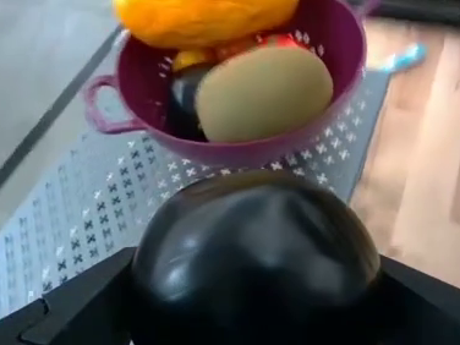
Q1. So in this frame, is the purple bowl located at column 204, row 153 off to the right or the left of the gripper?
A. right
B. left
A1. B. left

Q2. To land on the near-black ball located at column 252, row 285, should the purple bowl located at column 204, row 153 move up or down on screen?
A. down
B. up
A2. A. down

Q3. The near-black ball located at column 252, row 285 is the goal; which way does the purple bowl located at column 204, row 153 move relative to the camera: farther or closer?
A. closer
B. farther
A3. A. closer

